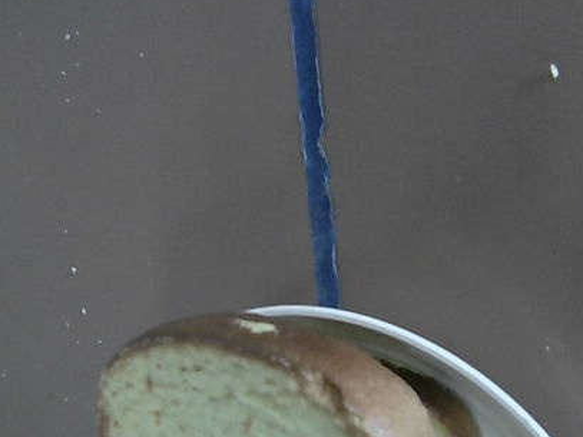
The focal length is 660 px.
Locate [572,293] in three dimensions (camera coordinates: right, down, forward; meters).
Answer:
(0.087, 0.023, 0.201)

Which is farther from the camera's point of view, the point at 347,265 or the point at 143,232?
the point at 143,232

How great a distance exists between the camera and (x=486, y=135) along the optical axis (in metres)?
0.21

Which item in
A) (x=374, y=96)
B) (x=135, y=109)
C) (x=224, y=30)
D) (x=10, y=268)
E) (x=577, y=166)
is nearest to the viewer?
(x=577, y=166)

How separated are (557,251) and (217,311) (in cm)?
13.5

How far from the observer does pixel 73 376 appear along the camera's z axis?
0.32 m

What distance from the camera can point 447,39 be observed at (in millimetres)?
212

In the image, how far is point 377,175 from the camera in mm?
229

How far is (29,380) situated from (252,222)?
0.16 m

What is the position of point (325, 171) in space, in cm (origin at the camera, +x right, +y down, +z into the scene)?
(1.2, -1.7, 23.9)

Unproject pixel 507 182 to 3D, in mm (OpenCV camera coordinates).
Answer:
(68, -11, 207)

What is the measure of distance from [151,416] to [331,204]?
0.367ft

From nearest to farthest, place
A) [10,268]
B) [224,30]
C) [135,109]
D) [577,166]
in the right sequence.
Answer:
[577,166] < [224,30] < [135,109] < [10,268]

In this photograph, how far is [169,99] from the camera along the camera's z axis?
27.1 centimetres

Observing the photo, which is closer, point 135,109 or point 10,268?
point 135,109

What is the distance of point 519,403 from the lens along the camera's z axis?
0.21 m

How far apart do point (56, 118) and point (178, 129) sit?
6.9cm

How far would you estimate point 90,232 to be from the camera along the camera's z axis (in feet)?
0.99

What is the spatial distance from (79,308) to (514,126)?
0.21m

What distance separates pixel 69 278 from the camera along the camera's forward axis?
0.31 meters

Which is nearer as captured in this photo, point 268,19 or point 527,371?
point 527,371

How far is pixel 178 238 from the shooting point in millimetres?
277

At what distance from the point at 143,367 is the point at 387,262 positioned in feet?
0.35
